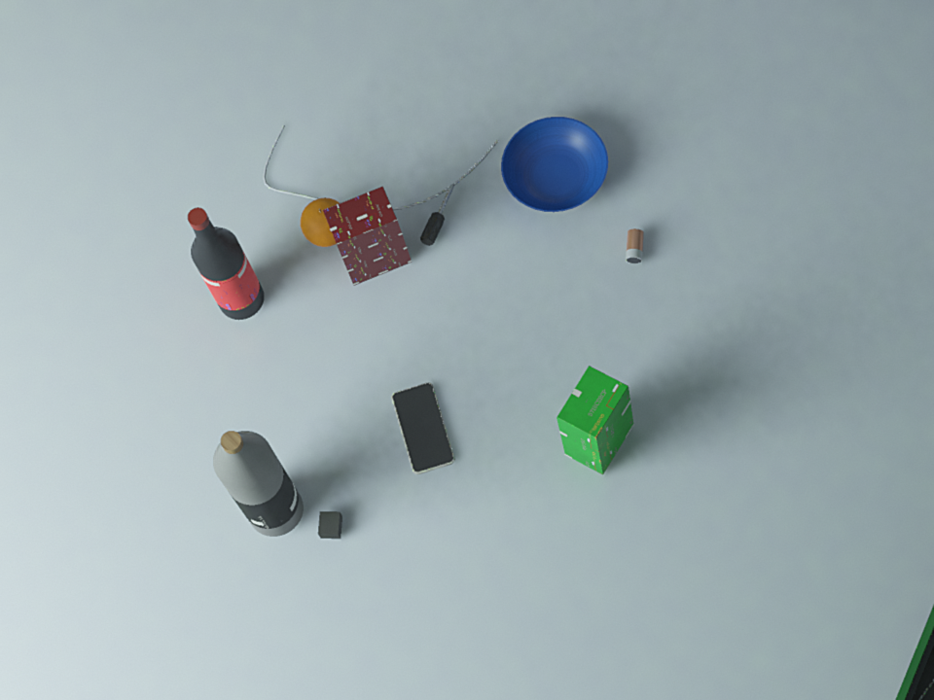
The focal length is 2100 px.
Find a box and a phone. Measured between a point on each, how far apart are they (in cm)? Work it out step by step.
Box: at (368, 235), depth: about 324.6 cm
Phone: at (422, 428), depth: about 325.8 cm
Difference across the image: about 31.0 cm
Depth difference = 325.8 - 324.6 = 1.2 cm
Distance = sqrt(difference across the image^2 + depth difference^2) = sqrt(31.0^2 + 1.2^2) = 31.0 cm
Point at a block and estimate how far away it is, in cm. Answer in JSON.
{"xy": [330, 525], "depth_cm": 319.8}
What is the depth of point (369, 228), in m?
3.23
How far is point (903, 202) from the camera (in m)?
3.32
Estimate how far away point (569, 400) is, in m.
3.08
